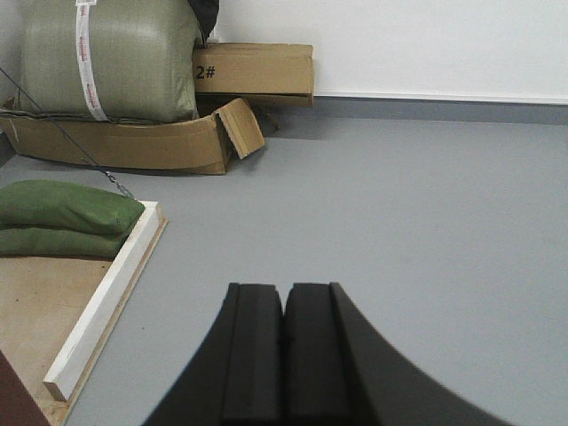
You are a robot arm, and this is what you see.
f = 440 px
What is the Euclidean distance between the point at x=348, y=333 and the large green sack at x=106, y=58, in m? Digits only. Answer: 1.66
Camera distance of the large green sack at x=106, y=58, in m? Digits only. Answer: 1.55
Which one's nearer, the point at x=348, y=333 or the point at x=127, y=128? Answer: point at x=348, y=333
